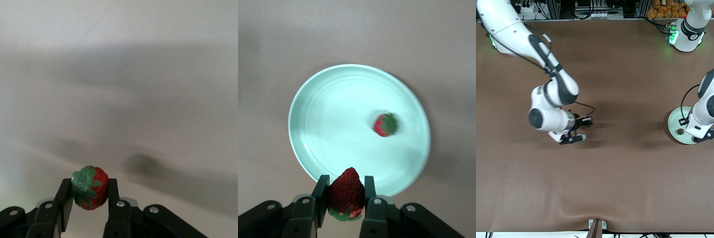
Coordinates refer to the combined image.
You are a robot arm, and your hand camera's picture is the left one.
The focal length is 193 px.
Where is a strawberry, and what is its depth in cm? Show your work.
Pixel: (89, 187)
Edge pixels: (86, 210), (91, 165)
Apparent size = √((91 - 86)² + (210 - 165)²) = 45 px
True size ≈ 3.3 cm
Distance from the camera = focal length · true size / apparent size = 193 · 3.3 / 45 = 14.2 cm
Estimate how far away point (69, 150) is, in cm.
22.9
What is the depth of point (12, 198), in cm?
32.6
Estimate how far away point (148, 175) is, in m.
0.189
